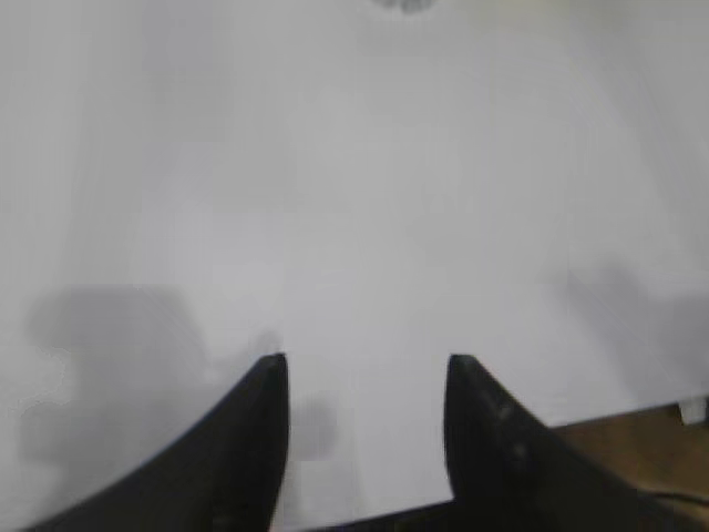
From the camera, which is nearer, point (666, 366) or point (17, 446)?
point (17, 446)

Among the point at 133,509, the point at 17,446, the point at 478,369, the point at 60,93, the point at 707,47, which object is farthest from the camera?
the point at 707,47

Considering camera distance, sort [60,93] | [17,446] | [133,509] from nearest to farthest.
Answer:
[133,509] → [17,446] → [60,93]

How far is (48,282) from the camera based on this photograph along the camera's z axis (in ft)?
1.019

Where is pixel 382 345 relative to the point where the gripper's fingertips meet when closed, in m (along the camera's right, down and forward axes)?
(0.014, 0.025, 0.191)

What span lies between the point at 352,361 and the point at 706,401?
0.204 metres

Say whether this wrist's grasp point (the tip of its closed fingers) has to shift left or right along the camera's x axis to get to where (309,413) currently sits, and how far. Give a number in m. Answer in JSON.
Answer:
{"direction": "left", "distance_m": 0.026}

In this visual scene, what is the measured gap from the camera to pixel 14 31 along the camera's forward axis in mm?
392

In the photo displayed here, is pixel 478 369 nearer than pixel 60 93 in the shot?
Yes

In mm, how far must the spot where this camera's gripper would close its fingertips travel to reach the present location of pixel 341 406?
182

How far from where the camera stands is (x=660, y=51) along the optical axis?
444mm

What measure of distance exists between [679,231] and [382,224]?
0.653ft

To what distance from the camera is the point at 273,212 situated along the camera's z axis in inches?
13.57

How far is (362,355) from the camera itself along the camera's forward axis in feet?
1.011

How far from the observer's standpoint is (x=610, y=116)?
40.7cm

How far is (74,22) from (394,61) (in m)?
0.236

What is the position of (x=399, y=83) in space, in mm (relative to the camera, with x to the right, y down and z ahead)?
(33, -120, 404)

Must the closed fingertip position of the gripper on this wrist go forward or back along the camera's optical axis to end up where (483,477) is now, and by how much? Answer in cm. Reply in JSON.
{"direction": "back", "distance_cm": 3.0}

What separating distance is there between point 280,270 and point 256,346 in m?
0.048

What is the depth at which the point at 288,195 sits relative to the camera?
351mm

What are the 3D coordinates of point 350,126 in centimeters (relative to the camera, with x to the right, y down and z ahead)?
(-0.3, -8.4, 38.1)

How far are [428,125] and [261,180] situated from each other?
4.92 inches

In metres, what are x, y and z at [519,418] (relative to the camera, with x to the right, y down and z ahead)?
(0.027, 0.028, 0.089)

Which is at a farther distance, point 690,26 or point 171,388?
point 690,26

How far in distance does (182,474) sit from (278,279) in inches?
9.92

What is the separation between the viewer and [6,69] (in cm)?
37.6

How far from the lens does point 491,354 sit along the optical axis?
315mm
